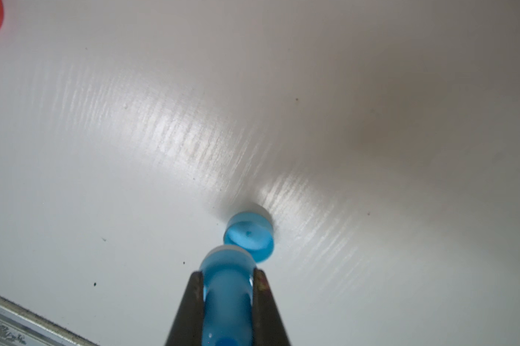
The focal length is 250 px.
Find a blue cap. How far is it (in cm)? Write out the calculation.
Position in the image: (250, 231)
Edge pixels: (229, 221), (273, 247)
Size in pixels = sqrt((273 - 229)**2 + (247 - 221)**2) = 51 px
Physical size ~ 2.6 cm
Distance from the camera = focal length * physical size / size in pixels = 250 * 2.6 / 51 = 12.7 cm
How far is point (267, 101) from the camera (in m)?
0.111
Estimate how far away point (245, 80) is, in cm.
10.8
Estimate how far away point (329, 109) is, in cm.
10.9
